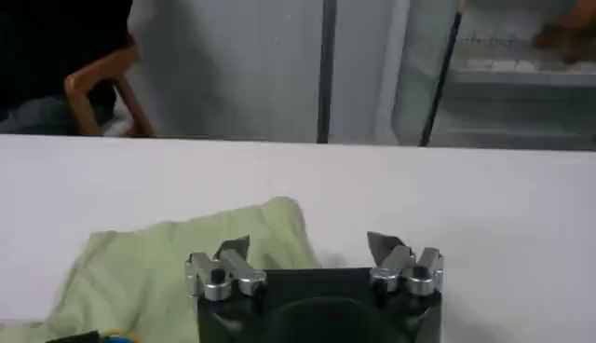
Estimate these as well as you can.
[request] what depth is pixel [537, 279] at
Measure in centimeters. A rough figure will do. Tell me briefly.
[reply] Around 23 centimeters.
[request] whether pixel [335, 75] is farther from the viewer than pixel [440, 82]
(Y/N)
[reply] Y.
[request] Give me the difference in range between pixel [254, 130] and pixel [504, 269], the first being farther. Measure in centimeters. A rough figure will do. Tell me briefly.
[reply] Something like 154 centimeters.
